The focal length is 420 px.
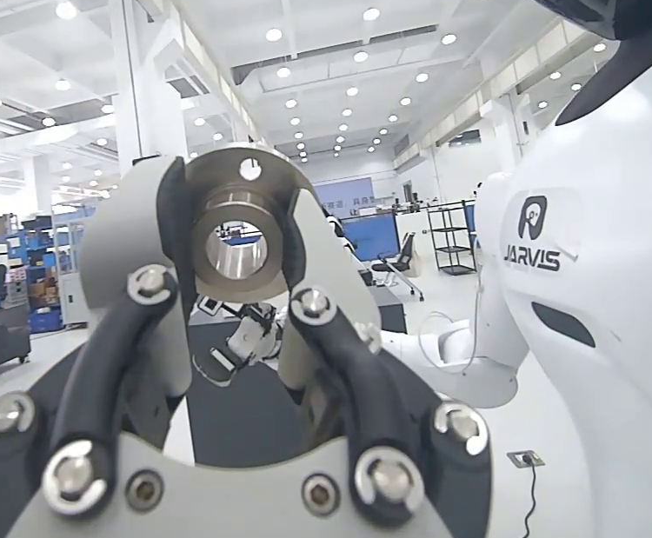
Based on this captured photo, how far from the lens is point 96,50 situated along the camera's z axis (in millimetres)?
4308

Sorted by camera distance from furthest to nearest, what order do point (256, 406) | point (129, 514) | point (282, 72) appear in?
point (282, 72) > point (256, 406) > point (129, 514)

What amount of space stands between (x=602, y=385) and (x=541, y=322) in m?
0.067

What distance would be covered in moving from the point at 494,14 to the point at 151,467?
7345 millimetres

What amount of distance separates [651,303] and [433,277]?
20.880 ft

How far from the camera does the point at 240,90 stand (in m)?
6.865

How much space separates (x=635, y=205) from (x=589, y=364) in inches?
4.39

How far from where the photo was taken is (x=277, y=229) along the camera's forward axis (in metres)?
0.128

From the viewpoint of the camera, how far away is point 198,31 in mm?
4777

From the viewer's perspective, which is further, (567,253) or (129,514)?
(567,253)

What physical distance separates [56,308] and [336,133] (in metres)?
5.352

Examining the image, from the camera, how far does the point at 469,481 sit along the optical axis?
0.253 ft

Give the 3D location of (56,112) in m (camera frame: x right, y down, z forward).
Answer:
(-4.195, -2.412, 5.559)

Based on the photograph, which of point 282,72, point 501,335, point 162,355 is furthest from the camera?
point 282,72

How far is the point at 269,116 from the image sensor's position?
23.809 feet

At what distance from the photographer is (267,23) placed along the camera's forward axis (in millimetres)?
4961

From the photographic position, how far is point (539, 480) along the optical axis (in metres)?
2.008

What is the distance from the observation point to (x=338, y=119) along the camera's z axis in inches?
284.44

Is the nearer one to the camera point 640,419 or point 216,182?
point 216,182

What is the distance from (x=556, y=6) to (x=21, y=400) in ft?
1.431

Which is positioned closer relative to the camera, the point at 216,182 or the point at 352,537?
the point at 352,537

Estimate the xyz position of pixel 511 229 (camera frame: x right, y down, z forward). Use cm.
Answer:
(13.8, -3.1, 34.6)

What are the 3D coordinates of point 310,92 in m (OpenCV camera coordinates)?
(-0.214, -3.088, 7.102)
